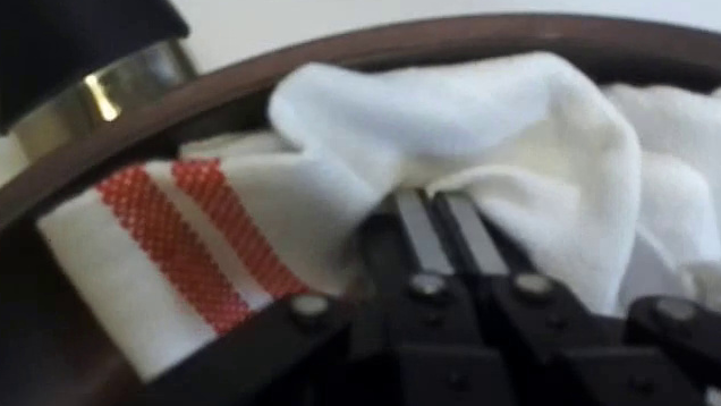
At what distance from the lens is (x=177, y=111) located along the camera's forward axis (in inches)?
5.87

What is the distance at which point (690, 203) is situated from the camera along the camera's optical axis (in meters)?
0.162

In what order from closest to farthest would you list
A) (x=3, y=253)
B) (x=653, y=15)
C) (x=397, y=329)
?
(x=397, y=329), (x=3, y=253), (x=653, y=15)

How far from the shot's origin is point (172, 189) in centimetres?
15.3

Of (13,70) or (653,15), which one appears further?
(653,15)

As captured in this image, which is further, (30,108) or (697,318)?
(30,108)

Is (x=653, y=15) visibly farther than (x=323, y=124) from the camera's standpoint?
Yes

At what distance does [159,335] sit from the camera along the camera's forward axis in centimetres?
16.2

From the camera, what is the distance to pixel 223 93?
0.150 metres

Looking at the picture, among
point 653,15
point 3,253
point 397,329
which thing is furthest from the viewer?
point 653,15

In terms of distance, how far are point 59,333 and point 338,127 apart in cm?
7.3

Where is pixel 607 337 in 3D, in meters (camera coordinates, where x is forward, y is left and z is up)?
(0.123, -0.034, -0.019)

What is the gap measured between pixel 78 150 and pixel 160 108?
0.66 inches

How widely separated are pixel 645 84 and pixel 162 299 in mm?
103

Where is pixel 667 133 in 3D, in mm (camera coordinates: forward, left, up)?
(165, -58, 14)

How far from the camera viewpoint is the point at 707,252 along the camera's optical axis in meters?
0.163

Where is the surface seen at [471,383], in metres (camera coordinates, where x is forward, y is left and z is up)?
(0.101, -0.013, -0.021)

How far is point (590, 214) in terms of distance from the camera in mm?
159

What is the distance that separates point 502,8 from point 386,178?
78 mm

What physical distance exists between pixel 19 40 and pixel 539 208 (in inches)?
4.18

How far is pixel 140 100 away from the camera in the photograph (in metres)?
0.157

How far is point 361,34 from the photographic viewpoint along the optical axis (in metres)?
0.155

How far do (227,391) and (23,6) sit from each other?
9.8cm
